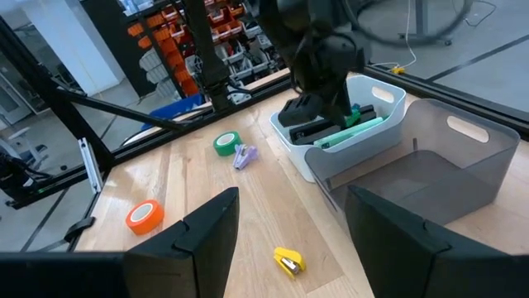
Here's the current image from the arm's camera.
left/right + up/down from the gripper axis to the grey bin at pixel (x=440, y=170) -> right by 8.8 inches, down by 3.7 inches
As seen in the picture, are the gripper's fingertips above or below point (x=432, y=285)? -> above
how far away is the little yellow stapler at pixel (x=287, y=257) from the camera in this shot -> 12.4 inches
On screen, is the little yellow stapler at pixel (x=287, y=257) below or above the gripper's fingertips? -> below
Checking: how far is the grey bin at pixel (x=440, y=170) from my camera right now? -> 14.1 inches
